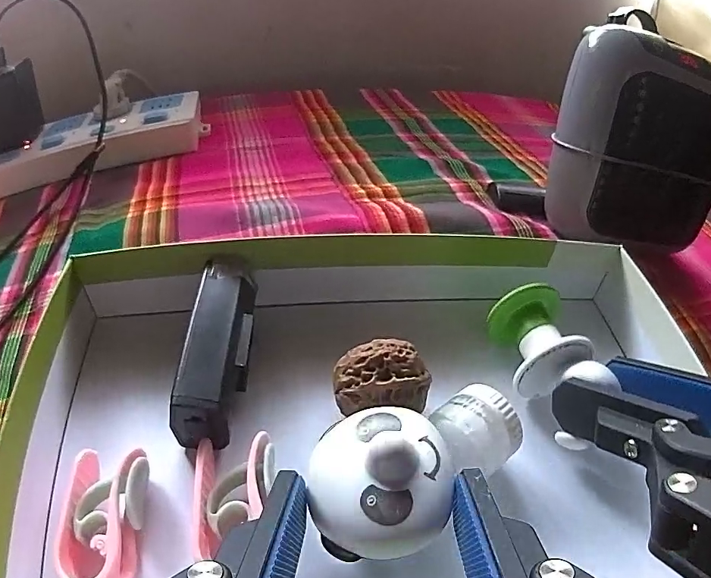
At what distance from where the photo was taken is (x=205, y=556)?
0.10m

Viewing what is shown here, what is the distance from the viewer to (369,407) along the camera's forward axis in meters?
0.14

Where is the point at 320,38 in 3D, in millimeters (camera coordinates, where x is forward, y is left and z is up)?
(437, 39, 263)

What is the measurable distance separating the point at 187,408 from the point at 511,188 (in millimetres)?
234

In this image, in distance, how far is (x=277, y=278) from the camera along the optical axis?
0.18 metres

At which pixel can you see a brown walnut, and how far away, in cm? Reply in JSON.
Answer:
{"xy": [383, 376], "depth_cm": 14.1}

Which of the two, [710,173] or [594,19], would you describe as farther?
[594,19]

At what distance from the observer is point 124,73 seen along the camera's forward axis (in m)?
0.32

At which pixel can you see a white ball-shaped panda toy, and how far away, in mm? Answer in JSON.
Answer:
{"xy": [383, 494], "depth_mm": 104}

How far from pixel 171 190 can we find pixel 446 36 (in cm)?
36.9

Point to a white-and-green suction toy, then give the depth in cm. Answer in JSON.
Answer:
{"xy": [538, 334], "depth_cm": 16.0}

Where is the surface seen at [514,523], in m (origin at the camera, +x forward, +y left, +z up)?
(0.086, -0.034, -0.049)

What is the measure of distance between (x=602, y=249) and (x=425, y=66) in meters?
0.38

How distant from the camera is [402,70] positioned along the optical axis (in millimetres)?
483

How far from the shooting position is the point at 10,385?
0.506ft

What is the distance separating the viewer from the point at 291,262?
179mm

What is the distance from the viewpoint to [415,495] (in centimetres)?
10.4

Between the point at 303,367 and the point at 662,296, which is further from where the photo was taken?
the point at 662,296

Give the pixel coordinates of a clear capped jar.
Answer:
[477, 429]

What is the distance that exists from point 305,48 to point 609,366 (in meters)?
0.43

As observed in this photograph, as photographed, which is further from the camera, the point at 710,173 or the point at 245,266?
the point at 710,173
